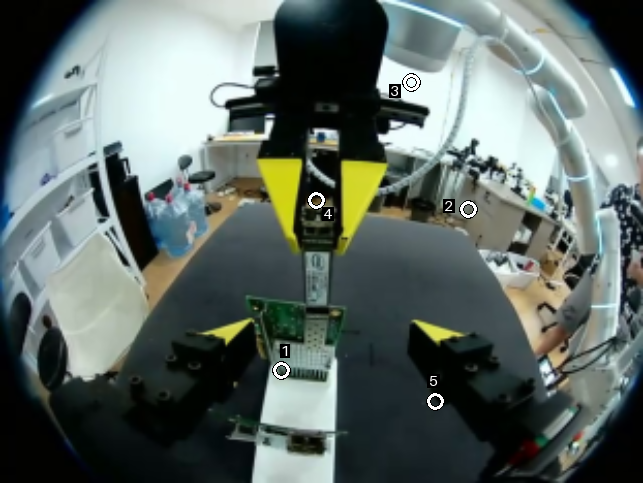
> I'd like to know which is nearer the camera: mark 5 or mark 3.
mark 5
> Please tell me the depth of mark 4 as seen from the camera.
250.4 centimeters
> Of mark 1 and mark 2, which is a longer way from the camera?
mark 2
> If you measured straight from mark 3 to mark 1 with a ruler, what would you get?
305.5 centimeters
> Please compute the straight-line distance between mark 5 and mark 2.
221.3 centimeters
